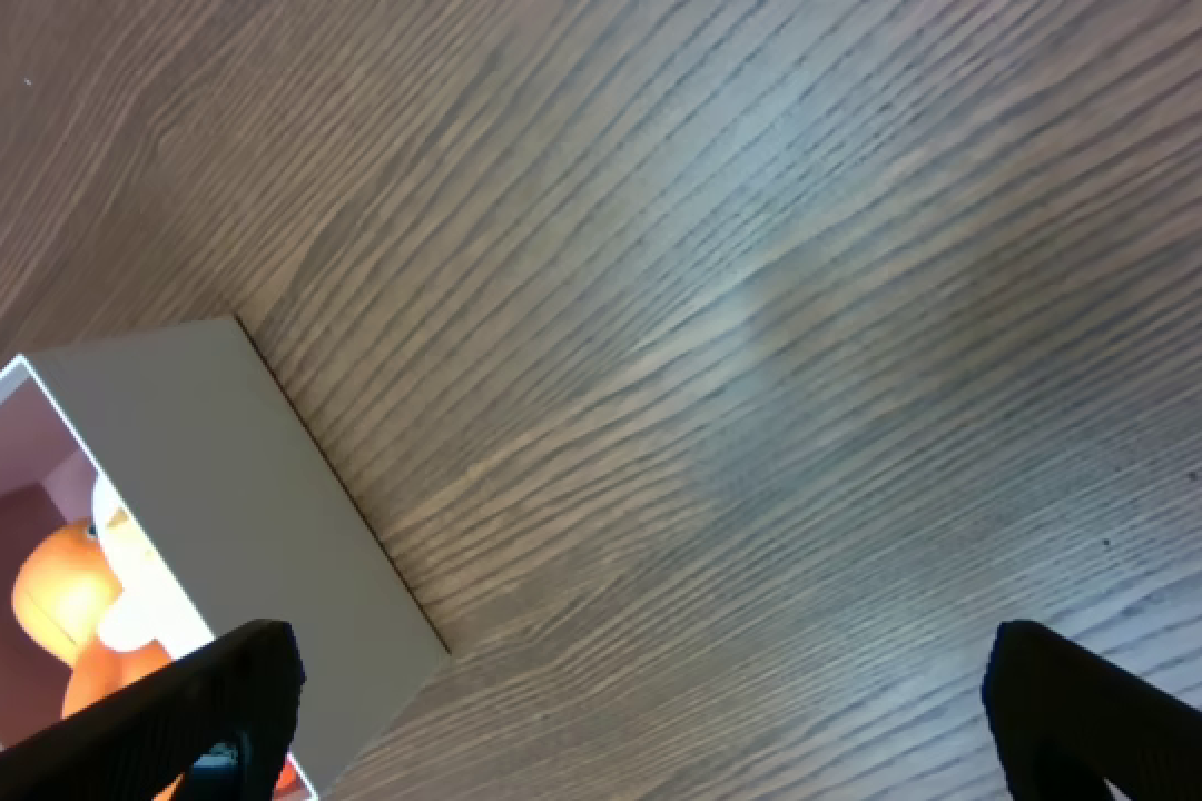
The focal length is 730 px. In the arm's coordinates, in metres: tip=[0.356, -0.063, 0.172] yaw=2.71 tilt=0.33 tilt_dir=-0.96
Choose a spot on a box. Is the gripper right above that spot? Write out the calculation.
Box: pixel (152, 410)
Going straight down, the gripper lands at: (776, 367)
Offset right in the image ≈ -0.226 m
Offset up in the image ≈ -0.017 m
Image right, in the arm's axes = (cos(yaw), sin(yaw)) = (cos(2.71), sin(2.71)) = (-0.908, 0.418)
Image up, in the arm's axes = (-sin(yaw), cos(yaw)) = (-0.418, -0.908)
Move = offset right × image right + offset up × image up = -0.226 × (-0.908, 0.418) + (-0.017) × (-0.418, -0.908) = (0.212, -0.079) m
Target = tip + move = (0.356, -0.063) + (0.212, -0.079) = (0.568, -0.142) m
Distance to move = √(0.212² + (-0.079)²) = 0.226 m
Lined up (within 0.02 m)? 0.226 ≥ 0.02, so no
